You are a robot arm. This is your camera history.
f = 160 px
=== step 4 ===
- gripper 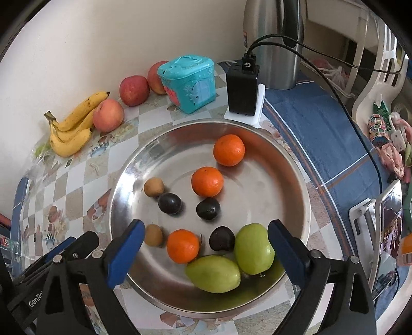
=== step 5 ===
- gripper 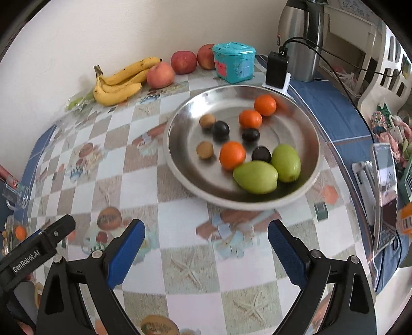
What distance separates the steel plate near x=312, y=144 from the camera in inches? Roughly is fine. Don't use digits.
Seven inches
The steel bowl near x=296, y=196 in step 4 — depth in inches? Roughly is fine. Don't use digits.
Six inches
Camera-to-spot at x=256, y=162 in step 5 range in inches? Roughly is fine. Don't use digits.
Seven inches
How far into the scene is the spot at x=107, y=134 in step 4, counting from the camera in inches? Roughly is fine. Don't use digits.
Eleven inches
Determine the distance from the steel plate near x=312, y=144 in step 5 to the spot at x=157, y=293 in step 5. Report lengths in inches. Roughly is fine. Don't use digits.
Twelve inches
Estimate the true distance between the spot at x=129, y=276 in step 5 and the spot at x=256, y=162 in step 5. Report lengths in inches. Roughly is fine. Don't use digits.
Nine inches
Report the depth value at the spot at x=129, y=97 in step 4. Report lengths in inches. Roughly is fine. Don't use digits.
Eleven inches
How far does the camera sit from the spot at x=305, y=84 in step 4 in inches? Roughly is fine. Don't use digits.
Eleven inches
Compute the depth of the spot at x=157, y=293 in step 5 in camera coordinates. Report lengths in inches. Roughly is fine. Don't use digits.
Six inches
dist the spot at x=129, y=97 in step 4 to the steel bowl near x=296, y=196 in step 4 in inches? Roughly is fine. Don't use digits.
Fourteen inches
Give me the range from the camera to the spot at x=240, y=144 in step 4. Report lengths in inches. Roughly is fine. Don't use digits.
Seven inches
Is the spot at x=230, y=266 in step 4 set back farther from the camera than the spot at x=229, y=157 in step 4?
No
